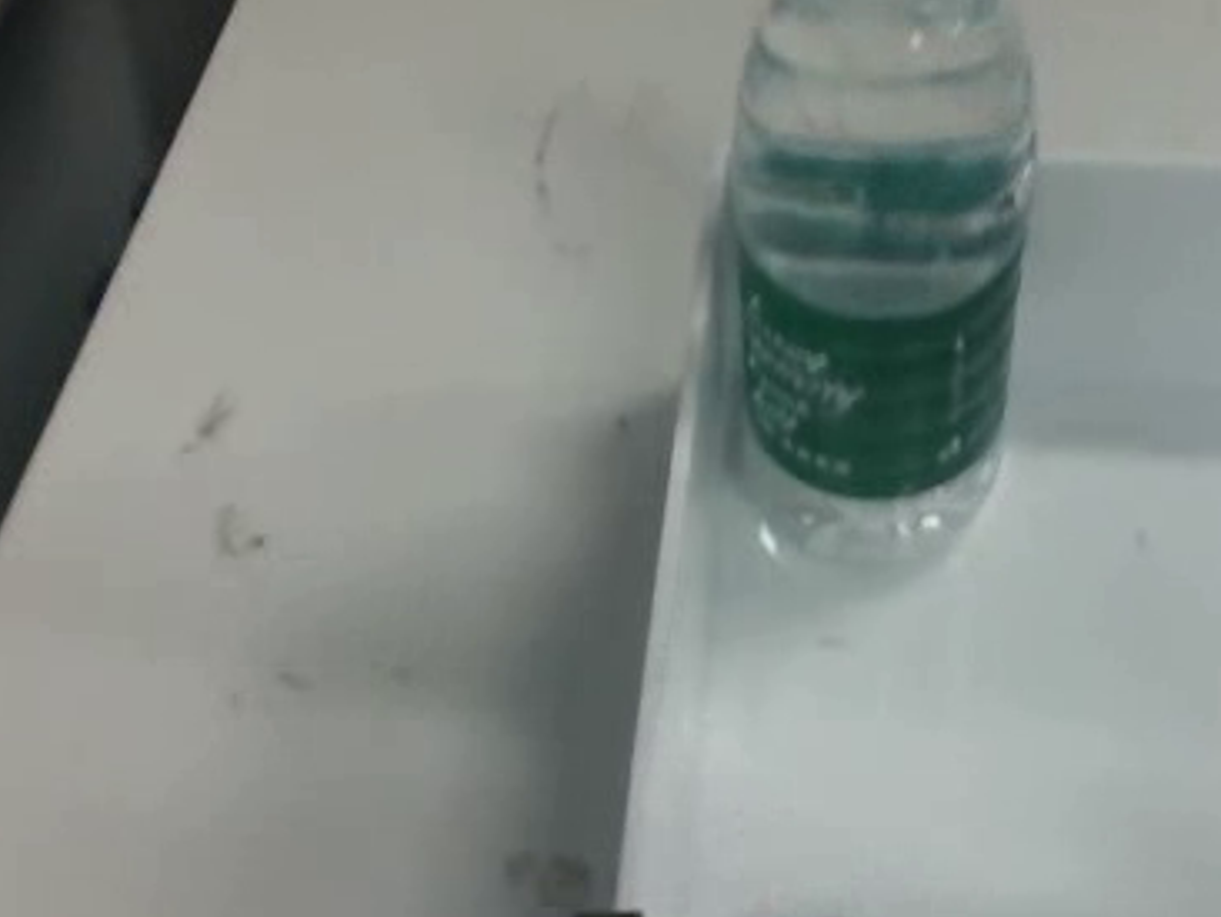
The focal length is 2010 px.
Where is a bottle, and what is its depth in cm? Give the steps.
Position in the image: (882, 161)
Endpoints: (728, 186), (1029, 186)
Size in the image = 1029 - 728 = 301 px
Actual size ≈ 5.9 cm
Depth = focal length * actual size / size in the image = 2010 * 5.9 / 301 = 39.4 cm
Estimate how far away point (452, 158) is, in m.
0.57
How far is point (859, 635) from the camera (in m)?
0.47
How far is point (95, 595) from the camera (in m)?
0.49
